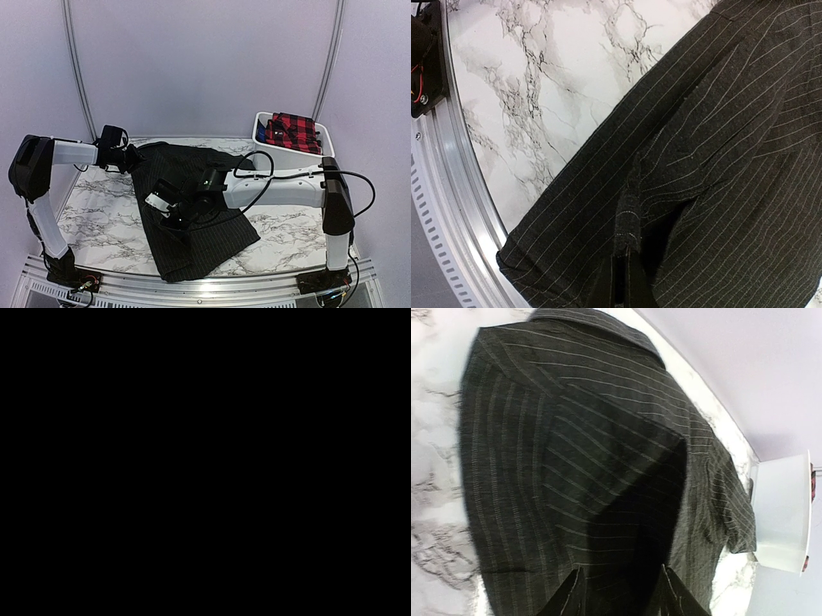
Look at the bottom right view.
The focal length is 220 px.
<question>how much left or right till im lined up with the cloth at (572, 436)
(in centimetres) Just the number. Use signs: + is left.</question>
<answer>+3.7</answer>
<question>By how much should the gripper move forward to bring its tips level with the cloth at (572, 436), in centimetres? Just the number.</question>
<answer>9.1</answer>
